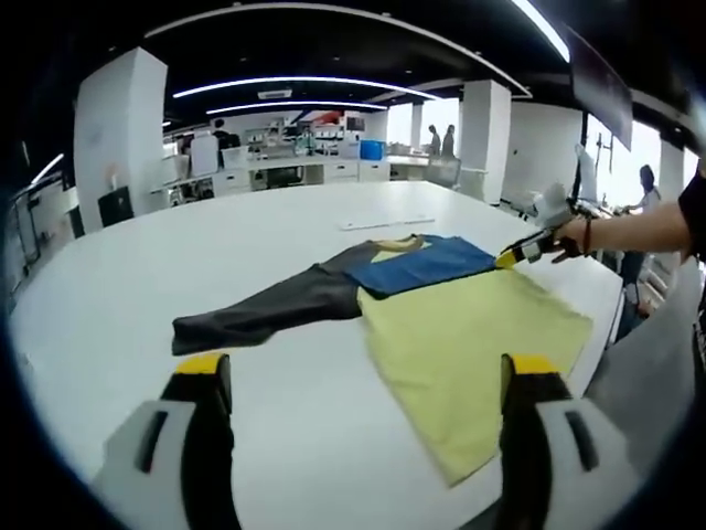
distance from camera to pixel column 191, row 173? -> approx. 1786 mm
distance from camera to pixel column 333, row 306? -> approx. 312 mm
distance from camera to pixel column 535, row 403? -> approx. 56 mm
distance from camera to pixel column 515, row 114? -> approx. 3705 mm
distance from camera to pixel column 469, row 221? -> approx. 713 mm
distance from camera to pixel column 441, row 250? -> approx. 491 mm
